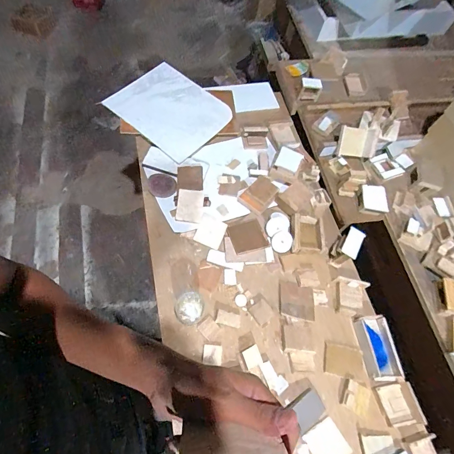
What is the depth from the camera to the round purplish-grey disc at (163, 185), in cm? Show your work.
Edge pixels: (147, 185), (176, 185)
Actual size parallel to the image plane ≈ 8.5 cm
Size in the image = 176 − 147 = 29 px
Focal length ≈ 310 px
Depth = focal length × actual size / size in the image = 310 × 8.5 / 29 = 90.9 cm
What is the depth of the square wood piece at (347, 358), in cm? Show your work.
Edge pixels: (323, 361), (363, 361)
Actual size parallel to the image plane ≈ 9.1 cm
Size in the image = 363 − 323 = 40 px
Depth = focal length × actual size / size in the image = 310 × 9.1 / 40 = 70.5 cm
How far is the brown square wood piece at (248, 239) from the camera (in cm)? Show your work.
Edge pixels: (231, 242), (263, 230)
Actual size parallel to the image plane ≈ 9.0 cm
Size in the image = √((263 − 231)² + (242 − 230)²) = 34 px
Depth = focal length × actual size / size in the image = 310 × 9.0 / 34 = 82.1 cm
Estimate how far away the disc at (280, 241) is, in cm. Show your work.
Edge pixels: (281, 230), (281, 253)
Actual size parallel to the image plane ≈ 6.1 cm
Size in the image = 253 − 230 = 23 px
Depth = focal length × actual size / size in the image = 310 × 6.1 / 23 = 82.2 cm
